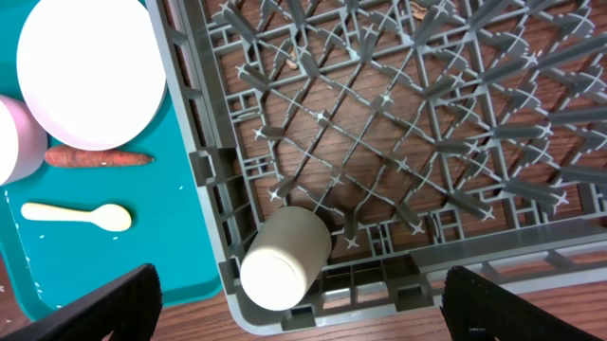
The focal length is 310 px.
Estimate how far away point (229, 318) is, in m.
0.374
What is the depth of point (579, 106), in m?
0.285
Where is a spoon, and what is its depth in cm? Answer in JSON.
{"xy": [110, 217], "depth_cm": 36.5}
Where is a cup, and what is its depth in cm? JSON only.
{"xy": [289, 251], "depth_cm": 24.6}
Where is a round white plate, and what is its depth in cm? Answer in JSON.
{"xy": [91, 71], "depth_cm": 36.1}
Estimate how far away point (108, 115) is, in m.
0.362
